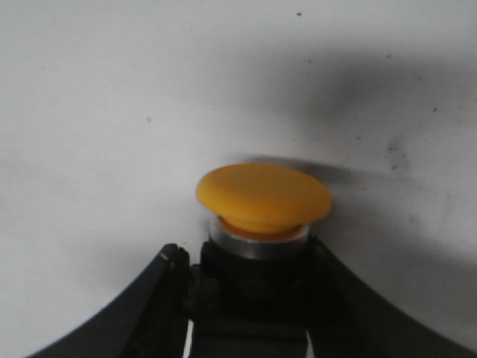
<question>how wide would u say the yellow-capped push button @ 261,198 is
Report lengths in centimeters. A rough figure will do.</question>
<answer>4</answer>
